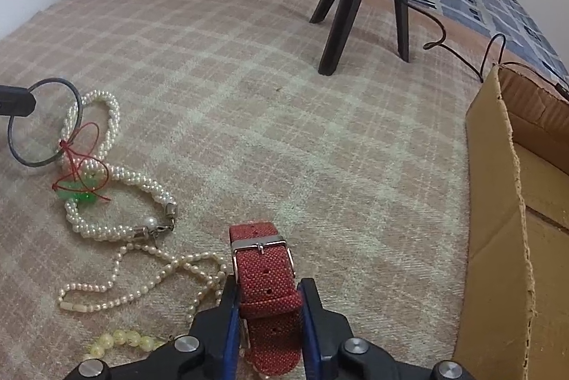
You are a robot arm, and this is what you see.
Prompt: Does the cardboard box at (531, 190) appear somewhere other than left of the photo's centre?
Response: yes

Prompt: The cardboard box at (531, 190) should sit in the middle of the final image. Adding canvas is not allowed, only trimming: which side, left or right?
Response: left

